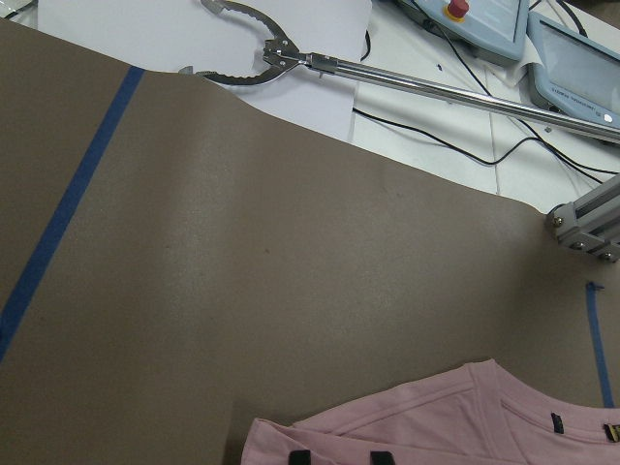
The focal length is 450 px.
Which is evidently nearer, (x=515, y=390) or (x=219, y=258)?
(x=219, y=258)

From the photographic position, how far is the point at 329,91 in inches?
21.13

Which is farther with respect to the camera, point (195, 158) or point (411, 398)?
point (195, 158)

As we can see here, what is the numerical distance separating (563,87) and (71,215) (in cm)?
71.7

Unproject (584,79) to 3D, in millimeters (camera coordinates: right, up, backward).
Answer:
(445, 253, -729)

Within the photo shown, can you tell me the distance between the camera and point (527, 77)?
70.4cm

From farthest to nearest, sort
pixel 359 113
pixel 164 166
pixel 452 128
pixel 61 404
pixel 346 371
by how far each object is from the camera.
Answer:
pixel 452 128 > pixel 359 113 > pixel 164 166 > pixel 346 371 > pixel 61 404

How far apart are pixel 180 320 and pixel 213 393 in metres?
0.045

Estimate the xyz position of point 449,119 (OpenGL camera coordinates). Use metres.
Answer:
(0.185, 0.155, -0.603)

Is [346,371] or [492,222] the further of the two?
[492,222]

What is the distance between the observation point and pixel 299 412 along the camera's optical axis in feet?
0.842

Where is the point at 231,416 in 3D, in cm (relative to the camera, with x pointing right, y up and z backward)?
(-4.3, -9.8, -24.3)

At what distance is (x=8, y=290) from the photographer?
0.769ft

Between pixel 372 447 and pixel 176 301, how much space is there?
0.140 meters

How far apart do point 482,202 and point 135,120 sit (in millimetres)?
284

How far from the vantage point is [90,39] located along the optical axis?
18.04 inches

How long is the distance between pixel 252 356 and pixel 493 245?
0.221 meters

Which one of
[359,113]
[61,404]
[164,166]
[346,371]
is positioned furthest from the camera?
[359,113]

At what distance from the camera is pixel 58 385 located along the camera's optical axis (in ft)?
0.730

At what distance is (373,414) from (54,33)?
459 mm

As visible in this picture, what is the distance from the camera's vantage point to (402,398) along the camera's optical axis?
11.06 inches

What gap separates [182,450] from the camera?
0.748 ft

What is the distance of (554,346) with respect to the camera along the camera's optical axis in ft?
1.122
